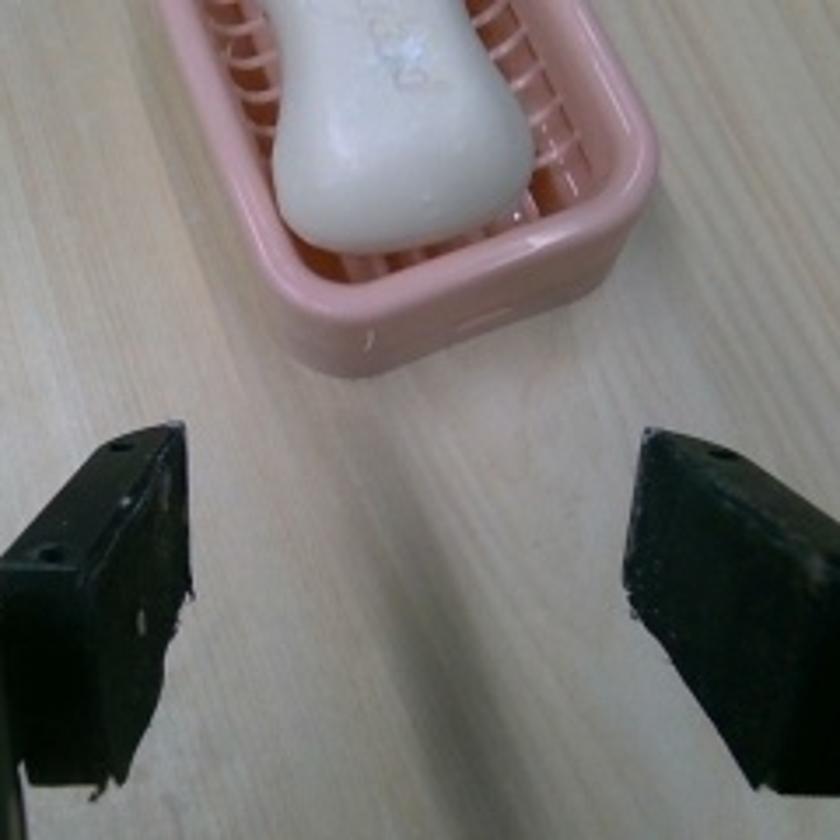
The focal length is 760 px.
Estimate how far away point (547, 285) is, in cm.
16.3
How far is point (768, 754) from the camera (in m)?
0.072
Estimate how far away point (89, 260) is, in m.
0.188
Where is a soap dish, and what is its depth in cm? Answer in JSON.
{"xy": [369, 309], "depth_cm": 14.7}
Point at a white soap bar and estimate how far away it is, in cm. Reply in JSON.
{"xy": [400, 134], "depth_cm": 13.9}
